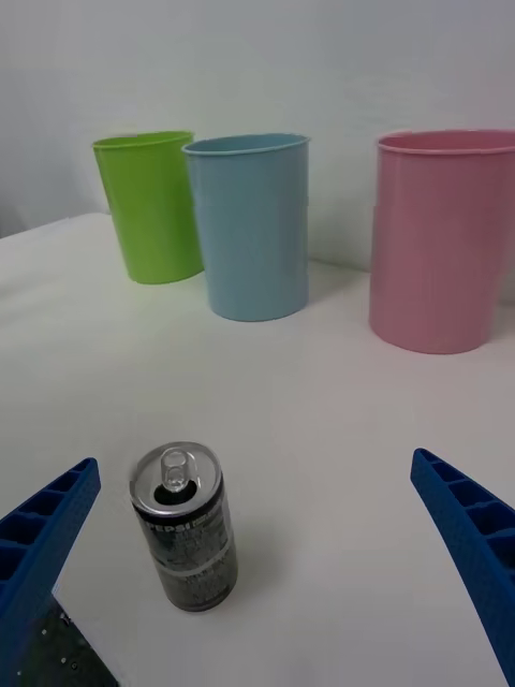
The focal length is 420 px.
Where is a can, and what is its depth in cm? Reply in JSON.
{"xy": [186, 526], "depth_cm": 22.0}
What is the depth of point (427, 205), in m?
0.416
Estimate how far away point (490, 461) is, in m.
0.356
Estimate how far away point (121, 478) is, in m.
0.368
